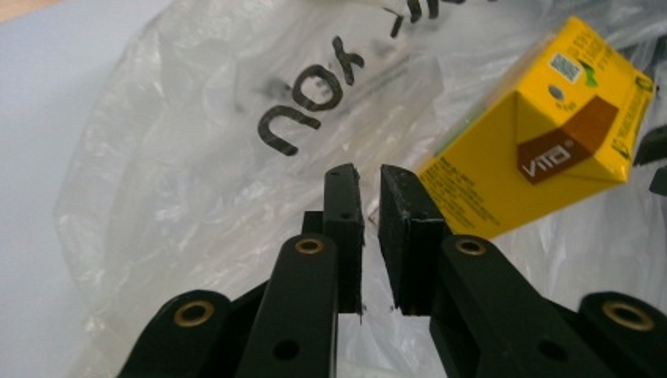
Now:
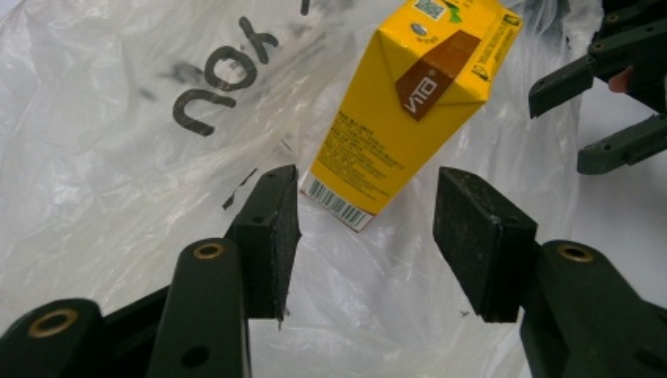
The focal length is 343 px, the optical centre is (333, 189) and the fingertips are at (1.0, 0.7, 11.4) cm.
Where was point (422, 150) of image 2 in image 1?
[527, 212]
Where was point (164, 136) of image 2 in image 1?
[247, 150]
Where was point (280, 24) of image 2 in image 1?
[368, 44]
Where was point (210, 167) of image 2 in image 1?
[294, 192]
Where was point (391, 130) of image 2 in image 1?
[496, 186]
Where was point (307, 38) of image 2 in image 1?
[391, 61]
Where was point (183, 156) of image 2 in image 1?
[263, 173]
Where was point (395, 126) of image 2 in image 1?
[503, 184]
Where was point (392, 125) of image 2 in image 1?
[500, 182]
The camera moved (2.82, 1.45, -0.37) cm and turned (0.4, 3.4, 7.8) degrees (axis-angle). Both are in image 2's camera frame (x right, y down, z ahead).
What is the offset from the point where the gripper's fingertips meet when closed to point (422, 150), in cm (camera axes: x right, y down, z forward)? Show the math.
In image 1: (527, 212)
Lens distortion: small
Without the rotation = (527, 212) rotated by (-0.4, -3.4, -7.8) degrees = (502, 189)
Shift in x = 502 - 422 = 80 px
Pixels from centre = 502 - 333 = 169 px
Depth = (focal length * move right - pixels from centre * move ahead) / shift = (343 * 2.82 - 169 * (-0.37)) / 80 = (967.26 - (-62.53)) / 80 = 1029.79 / 80 = 12.9 cm
Right of the camera = (x - centre x) * depth / focal length = (422 - 333) * 12.9 / 343 = 3.3 cm
Down from the camera = (y - centre y) * depth / focal length = (150 - 189) * 12.9 / 343 = -1.5 cm
Offset = (right, down, depth) - fingertips = (3.3, -1.5, 12.9) - (1.0, 0.7, 11.4) = (2.3, -2.2, 1.5) cm
Would closing now pinch that exact spot? no
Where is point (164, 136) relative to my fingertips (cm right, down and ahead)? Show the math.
In image 1: (247, 150)
Lens distortion: small
Without the rotation = (247, 150) rotated by (-0.4, -3.4, -7.8) degrees = (221, 165)
Shift in x = 221 - 164 = 57 px
Pixels from centre = 221 - 333 = -112 px
Depth = (focal length * move right - pixels from centre * move ahead) / shift = (343 * 2.82 - (-112) * (-0.37)) / 57 = (967.26 - 41.44) / 57 = 925.82 / 57 = 16.2 cm
Right of the camera = (x - centre x) * depth / focal length = (164 - 333) * 16.2 / 343 = -8.0 cm
Down from the camera = (y - centre y) * depth / focal length = (136 - 189) * 16.2 / 343 = -2.5 cm
Offset = (right, down, depth) - fingertips = (-8.0, -2.5, 16.2) - (1.0, 0.7, 11.4) = (-9.0, -3.2, 4.8) cm
Would closing now pinch that exact spot? no
